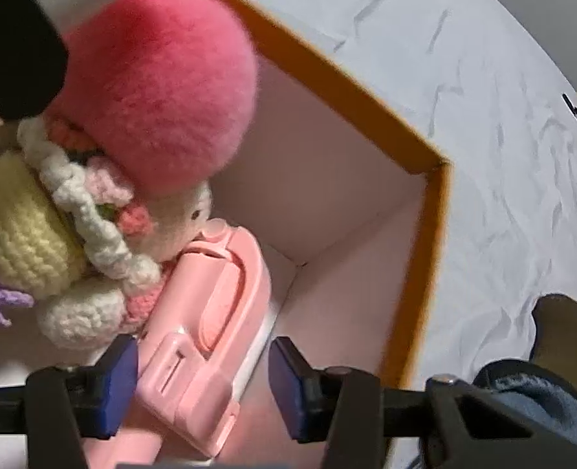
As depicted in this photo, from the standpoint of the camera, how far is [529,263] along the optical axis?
521 millimetres

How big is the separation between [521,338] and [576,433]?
18.3 centimetres

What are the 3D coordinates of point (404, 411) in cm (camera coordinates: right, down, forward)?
(2.4, 3.5, 9.2)

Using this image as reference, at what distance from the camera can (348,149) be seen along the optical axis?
0.215m

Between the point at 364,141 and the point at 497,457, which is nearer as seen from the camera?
the point at 497,457

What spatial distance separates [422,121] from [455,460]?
18.94 inches

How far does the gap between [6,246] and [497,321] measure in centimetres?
39.6

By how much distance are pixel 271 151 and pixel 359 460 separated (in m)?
0.179

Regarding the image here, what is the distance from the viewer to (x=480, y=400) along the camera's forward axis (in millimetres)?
86

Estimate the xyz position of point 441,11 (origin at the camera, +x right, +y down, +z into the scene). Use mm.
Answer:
(273, -375, 747)

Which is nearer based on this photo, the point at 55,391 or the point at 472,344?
the point at 55,391

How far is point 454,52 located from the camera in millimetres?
681

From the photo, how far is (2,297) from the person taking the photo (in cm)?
12.3

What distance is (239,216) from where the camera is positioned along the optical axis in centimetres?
26.4

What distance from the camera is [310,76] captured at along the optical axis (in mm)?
196

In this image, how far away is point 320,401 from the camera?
99 mm

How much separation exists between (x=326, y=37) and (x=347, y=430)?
46.1 cm

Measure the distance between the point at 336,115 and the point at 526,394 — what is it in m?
0.202

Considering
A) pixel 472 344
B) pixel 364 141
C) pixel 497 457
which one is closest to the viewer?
pixel 497 457

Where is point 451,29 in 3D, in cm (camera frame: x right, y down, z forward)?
(28.1, -33.4, 73.1)

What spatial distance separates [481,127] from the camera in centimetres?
60.0

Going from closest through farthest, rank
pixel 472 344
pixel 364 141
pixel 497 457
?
pixel 497 457 < pixel 364 141 < pixel 472 344
